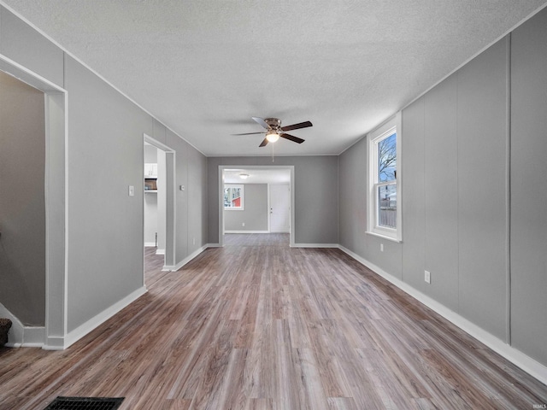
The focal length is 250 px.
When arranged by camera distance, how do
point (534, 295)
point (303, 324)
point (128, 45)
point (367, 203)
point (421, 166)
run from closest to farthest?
point (534, 295) → point (128, 45) → point (303, 324) → point (421, 166) → point (367, 203)

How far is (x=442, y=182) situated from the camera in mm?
2523

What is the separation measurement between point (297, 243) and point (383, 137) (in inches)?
137

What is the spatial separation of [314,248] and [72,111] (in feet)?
18.0

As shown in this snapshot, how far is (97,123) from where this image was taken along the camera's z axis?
93.4 inches

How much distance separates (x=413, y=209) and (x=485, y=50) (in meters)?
1.68

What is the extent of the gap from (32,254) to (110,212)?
27.0 inches

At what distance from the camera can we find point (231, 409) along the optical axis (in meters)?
1.36

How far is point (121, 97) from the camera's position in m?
2.76

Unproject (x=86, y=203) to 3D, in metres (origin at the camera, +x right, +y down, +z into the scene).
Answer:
(-1.67, -0.01, 2.22)

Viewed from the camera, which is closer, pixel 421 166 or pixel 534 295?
pixel 534 295

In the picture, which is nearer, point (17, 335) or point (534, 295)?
point (534, 295)

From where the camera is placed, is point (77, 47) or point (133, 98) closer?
point (77, 47)

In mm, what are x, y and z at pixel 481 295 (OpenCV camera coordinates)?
(1708, 740, 2041)

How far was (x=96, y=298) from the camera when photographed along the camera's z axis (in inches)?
91.4

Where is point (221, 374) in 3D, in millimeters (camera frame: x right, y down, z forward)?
(-343, 1125, 1649)

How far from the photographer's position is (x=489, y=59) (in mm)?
1955

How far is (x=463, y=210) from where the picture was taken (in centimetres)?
224

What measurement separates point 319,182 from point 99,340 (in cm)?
542

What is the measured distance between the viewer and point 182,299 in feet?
9.83

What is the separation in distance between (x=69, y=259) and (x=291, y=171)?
5.15 m

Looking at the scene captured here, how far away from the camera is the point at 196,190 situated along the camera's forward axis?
5.56 m

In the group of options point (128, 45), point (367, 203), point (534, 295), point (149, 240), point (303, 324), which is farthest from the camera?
point (149, 240)
